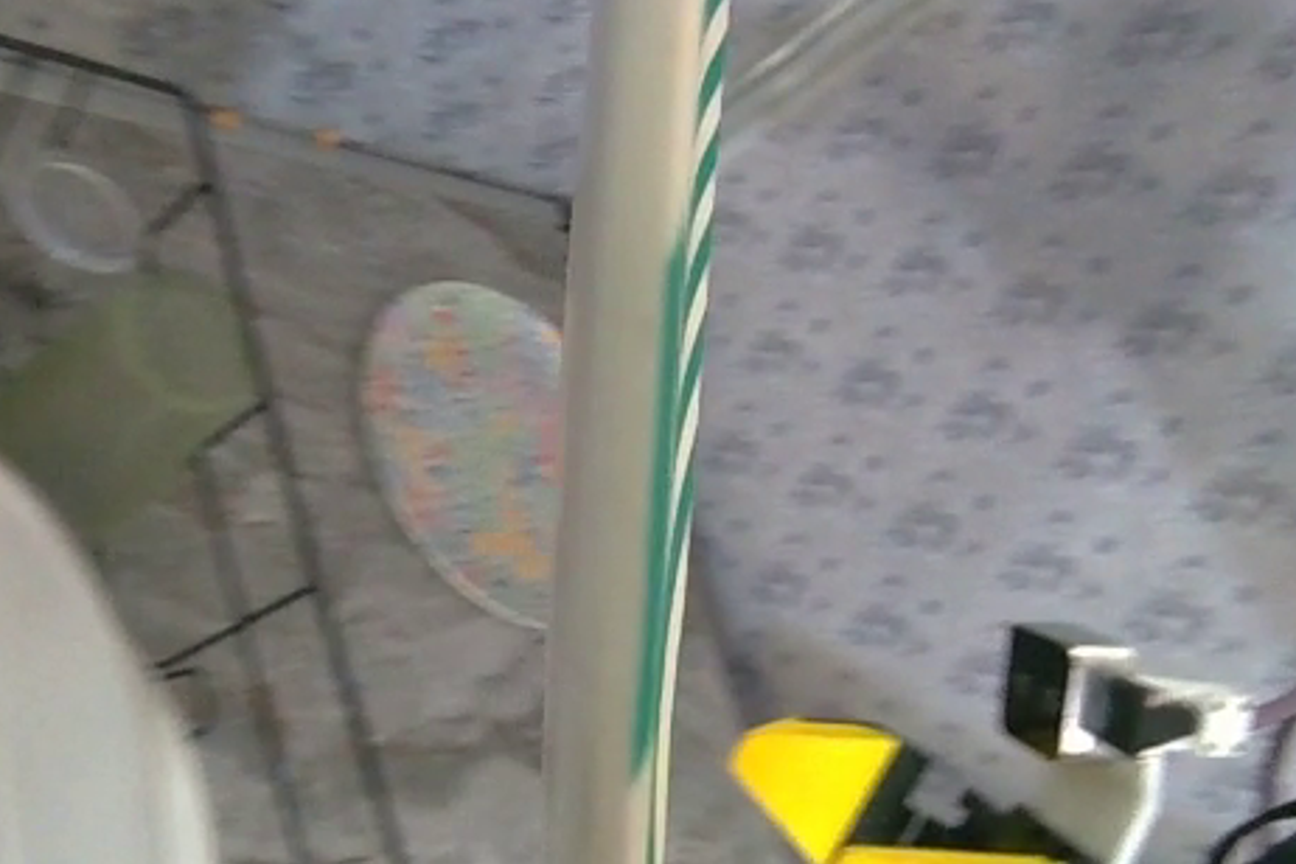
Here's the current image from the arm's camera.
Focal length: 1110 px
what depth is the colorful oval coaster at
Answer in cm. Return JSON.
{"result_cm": 74.1}
